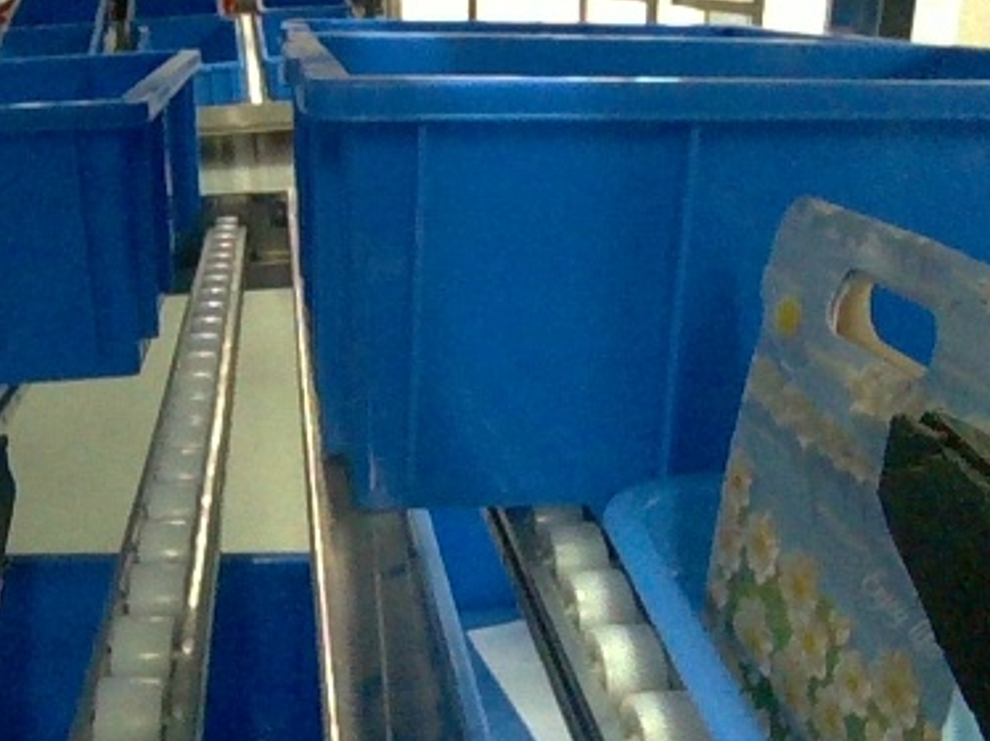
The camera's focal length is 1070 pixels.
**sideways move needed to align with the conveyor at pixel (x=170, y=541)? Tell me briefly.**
Looks like 89 mm left.

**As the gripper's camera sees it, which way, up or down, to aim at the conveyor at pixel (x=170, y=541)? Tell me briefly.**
Down, in its own frame.

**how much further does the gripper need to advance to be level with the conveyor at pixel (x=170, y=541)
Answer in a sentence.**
I'd say 255 mm.

